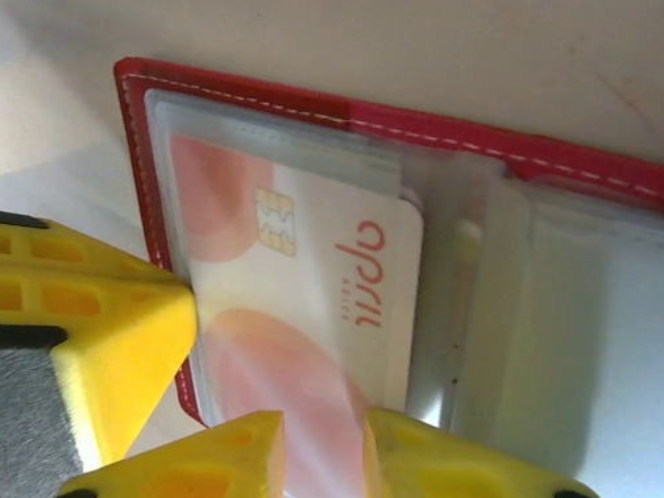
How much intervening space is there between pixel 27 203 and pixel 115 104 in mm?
92

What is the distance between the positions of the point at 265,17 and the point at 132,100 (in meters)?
0.042

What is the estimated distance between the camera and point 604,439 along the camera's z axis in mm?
71

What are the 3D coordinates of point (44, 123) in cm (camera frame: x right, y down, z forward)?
(-8.6, -3.8, 15.1)

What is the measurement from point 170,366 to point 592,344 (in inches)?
3.32

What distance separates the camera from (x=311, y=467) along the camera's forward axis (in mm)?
112

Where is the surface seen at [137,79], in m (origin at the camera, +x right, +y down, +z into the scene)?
(-0.041, -0.036, 0.107)

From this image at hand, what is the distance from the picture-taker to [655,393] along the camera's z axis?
2.53 inches

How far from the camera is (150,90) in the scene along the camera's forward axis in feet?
0.339

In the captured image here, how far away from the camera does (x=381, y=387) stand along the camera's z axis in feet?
0.298

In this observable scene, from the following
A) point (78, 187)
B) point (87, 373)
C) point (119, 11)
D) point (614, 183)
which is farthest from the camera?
point (78, 187)

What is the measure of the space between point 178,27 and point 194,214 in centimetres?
3.6

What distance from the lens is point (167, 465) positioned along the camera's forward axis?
0.229 ft

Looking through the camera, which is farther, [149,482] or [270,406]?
[270,406]

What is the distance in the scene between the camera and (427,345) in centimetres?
8.3

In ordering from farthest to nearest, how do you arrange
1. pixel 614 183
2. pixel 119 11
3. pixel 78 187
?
pixel 78 187, pixel 119 11, pixel 614 183

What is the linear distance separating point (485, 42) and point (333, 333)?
0.053 meters

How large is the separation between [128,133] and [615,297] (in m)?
0.101

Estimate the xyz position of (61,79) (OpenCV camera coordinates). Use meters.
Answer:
(-0.072, -0.045, 0.134)

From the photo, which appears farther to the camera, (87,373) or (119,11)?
(119,11)

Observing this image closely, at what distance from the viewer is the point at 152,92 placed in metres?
0.102

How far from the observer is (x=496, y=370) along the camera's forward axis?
0.252 feet
